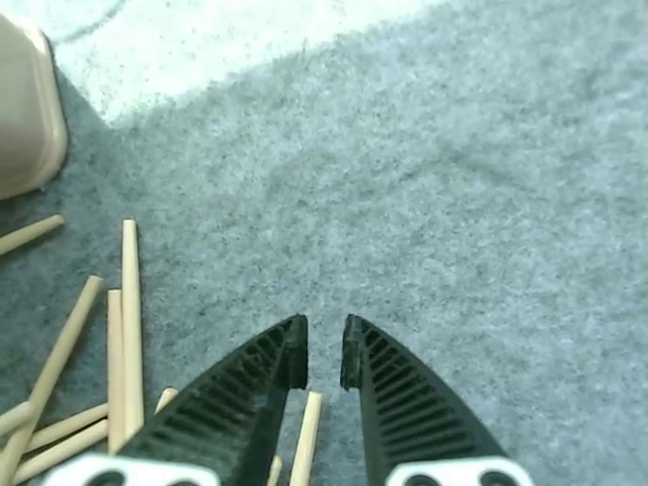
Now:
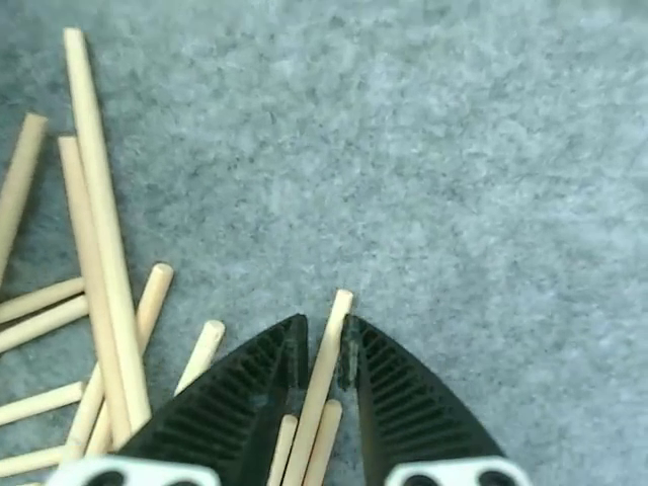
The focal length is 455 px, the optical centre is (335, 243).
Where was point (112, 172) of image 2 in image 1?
[143, 316]
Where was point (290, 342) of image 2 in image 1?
on the gripper
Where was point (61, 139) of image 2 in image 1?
[110, 292]
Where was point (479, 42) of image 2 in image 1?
[399, 209]
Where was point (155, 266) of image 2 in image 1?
[165, 390]
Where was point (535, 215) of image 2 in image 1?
[464, 329]
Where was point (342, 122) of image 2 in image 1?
[309, 267]
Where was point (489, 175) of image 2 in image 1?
[422, 300]
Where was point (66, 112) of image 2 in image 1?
[116, 275]
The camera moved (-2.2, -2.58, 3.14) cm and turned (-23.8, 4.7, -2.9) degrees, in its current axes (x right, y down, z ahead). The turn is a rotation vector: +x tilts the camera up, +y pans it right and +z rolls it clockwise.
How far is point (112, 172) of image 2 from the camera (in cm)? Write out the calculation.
Same point in image 1: (143, 316)
Lens distortion: small
Corrected for the turn = (143, 316) rotated by (23.8, -4.7, 2.9) degrees = (93, 111)
Parallax in y = 111 - 172 = -61 px
Pixels from centre = 111 - 243 = -132 px
Depth = (focal length × move down - pixels from centre × move ahead) / parallax = (455 × (-2.58) - (-132) × 3.14) / (-61) = (-1173.9 - (-414.48)) / (-61) = -759.42 / (-61) = 12.4 cm
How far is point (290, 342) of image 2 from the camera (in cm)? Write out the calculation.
Same point in image 1: it moves with the camera, so can't triangulate
Depth ≈ 11.3 cm
